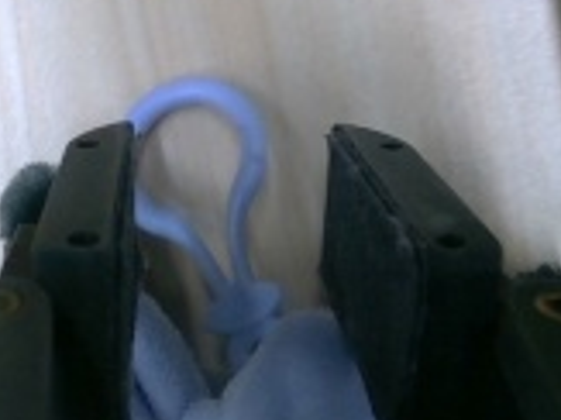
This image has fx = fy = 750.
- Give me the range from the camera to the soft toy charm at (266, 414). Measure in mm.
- roughly 103 mm
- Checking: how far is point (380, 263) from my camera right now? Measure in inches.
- roughly 3.2 in
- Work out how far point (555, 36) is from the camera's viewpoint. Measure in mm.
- roughly 118 mm
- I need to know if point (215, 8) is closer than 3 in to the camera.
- no
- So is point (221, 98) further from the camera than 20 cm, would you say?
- no
